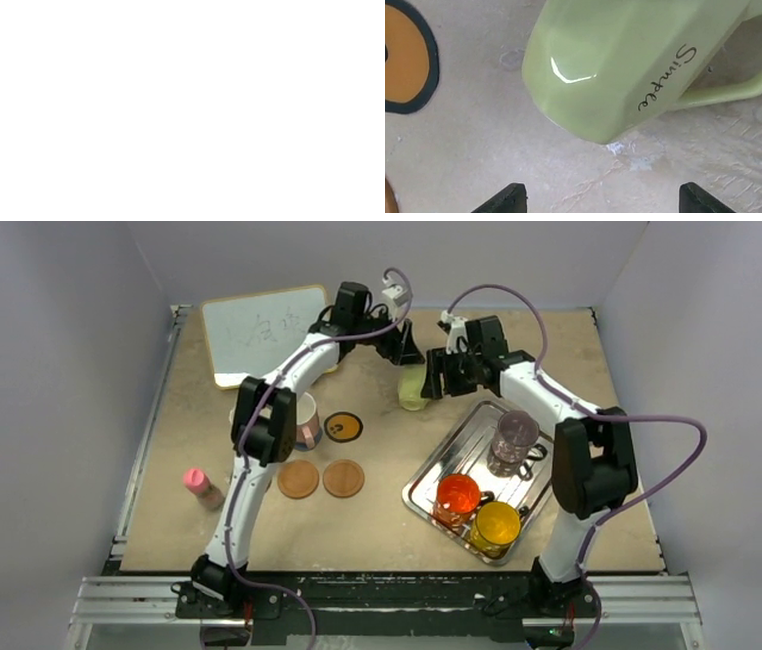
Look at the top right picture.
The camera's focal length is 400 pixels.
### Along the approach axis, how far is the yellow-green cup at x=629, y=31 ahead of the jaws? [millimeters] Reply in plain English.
48mm or so.

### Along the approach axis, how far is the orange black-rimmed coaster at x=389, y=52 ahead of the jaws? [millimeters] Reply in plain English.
151mm or so.

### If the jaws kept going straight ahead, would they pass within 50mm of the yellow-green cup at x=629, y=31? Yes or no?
yes

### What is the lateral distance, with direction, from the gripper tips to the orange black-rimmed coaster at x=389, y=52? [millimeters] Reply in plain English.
From here, 154mm left.

